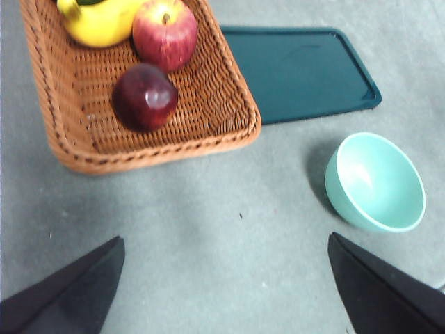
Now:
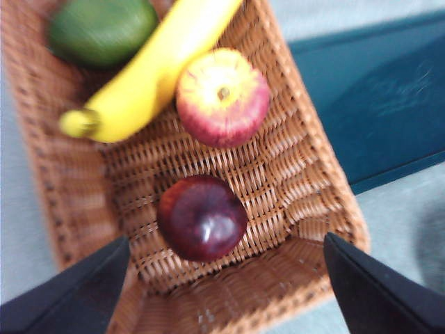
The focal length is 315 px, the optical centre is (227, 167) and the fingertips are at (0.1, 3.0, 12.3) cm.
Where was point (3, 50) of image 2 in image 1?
out of view
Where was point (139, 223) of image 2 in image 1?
[97, 111]
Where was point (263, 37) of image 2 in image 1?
[196, 2]
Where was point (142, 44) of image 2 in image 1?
out of view
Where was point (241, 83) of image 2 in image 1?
[177, 12]
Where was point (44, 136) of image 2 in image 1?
[39, 13]
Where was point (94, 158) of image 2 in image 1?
[68, 60]
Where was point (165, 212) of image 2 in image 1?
[119, 81]
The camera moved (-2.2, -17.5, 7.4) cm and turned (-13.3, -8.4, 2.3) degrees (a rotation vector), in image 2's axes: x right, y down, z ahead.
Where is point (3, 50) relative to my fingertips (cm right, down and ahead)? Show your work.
Match in image 1: out of view, so can't triangulate
Depth ≈ 21.4 cm
Right of the camera = (x - centre x) · depth / focal length = (3 - 227) · 21.4 / 315 = -15.2 cm
Down from the camera = (y - centre y) · depth / focal length = (50 - 167) · 21.4 / 315 = -7.9 cm
Offset = (right, down, depth) - fingertips = (-15.2, -7.9, 21.4) - (0.1, 3.0, 12.3) = (-15.3, -10.9, 9.1) cm
Would the fingertips close on that exact spot? no
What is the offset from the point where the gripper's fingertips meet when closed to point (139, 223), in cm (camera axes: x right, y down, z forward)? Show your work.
Match in image 1: (97, 111)
Lens distortion: small
Corrected for the turn = (97, 111) rotated by (13.3, 8.4, -2.3) degrees = (138, 40)
Parallax in y = 40 - 223 = -183 px
Pixels from centre = 40 - 167 = -127 px
Depth = (focal length · move down - pixels from centre · move ahead) / parallax = (315 · (-17.5) - (-127) · 7.4) / (-183) = (-5512.5 - (-939.8)) / (-183) = -4572.7 / (-183) = 25.0 cm
Right of the camera = (x - centre x) · depth / focal length = (139 - 227) · 25.0 / 315 = -7.0 cm
Down from the camera = (y - centre y) · depth / focal length = (223 - 167) · 25.0 / 315 = 4.4 cm
Offset = (right, down, depth) - fingertips = (-7.0, 4.4, 25.0) - (0.1, 3.0, 12.3) = (-7.1, 1.4, 12.7) cm
Would the fingertips close on that exact spot? no
